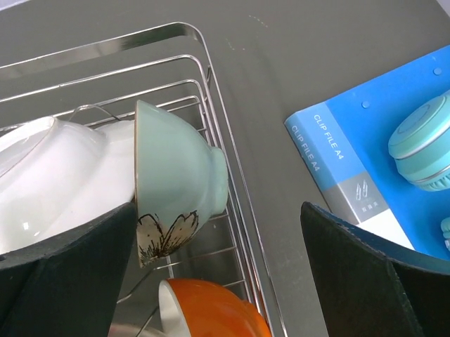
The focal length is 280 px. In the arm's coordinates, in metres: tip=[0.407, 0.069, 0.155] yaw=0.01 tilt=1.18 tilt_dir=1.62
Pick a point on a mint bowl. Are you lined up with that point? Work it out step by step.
Mint bowl: at (179, 176)
Where the gripper would land if it went straight down: (232, 230)
Offset right in the picture ≈ -0.022 m
Offset up in the picture ≈ 0.017 m
Picture right, in the arm's axes = (cos(yaw), sin(yaw)) = (cos(0.01), sin(0.01)) = (1.000, 0.010)
Picture up, in the arm's axes = (-sin(yaw), cos(yaw)) = (-0.010, 1.000)
Move = offset right × picture right + offset up × picture up = -0.022 × (1.000, 0.010) + 0.017 × (-0.010, 1.000) = (-0.022, 0.017) m
New position = tip + move = (0.407, 0.069) + (-0.022, 0.017) = (0.385, 0.086) m
Distance to move = √((-0.022)² + 0.017²) = 0.028 m
Lined up (within 0.02 m)? 0.028 ≥ 0.02, so no
